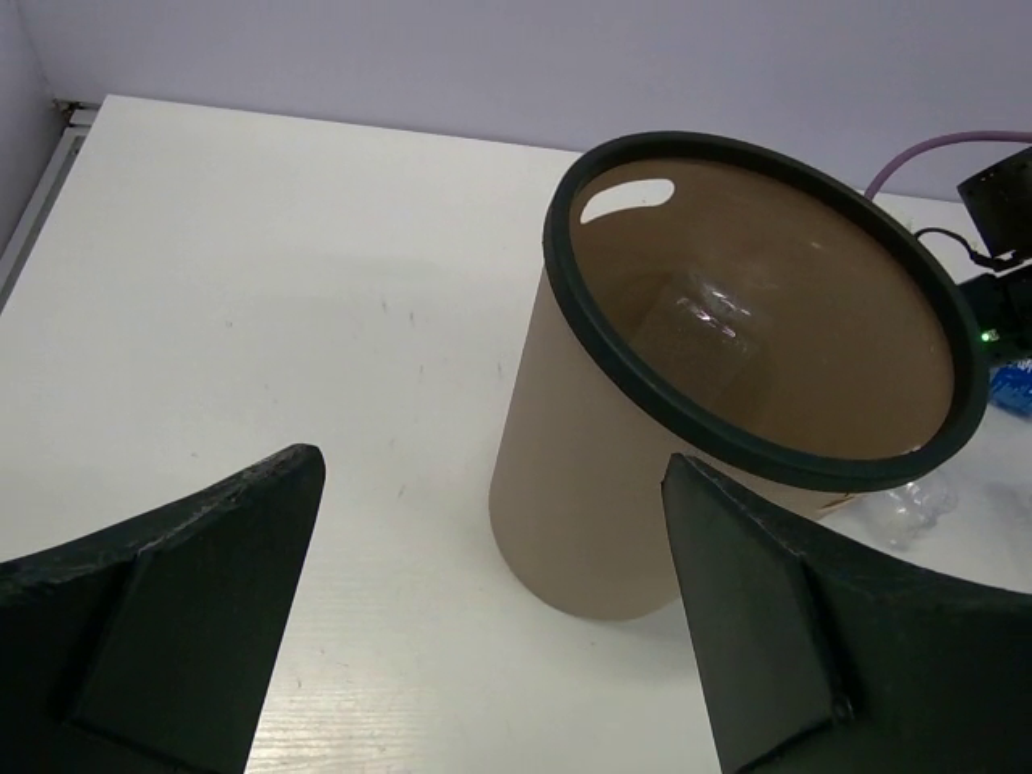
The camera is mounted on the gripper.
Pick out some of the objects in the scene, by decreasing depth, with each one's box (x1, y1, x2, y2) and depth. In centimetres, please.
- clear plastic bag: [848, 469, 959, 551]; 51.3 cm
- brown trash bin: [490, 132, 988, 619]; 36.9 cm

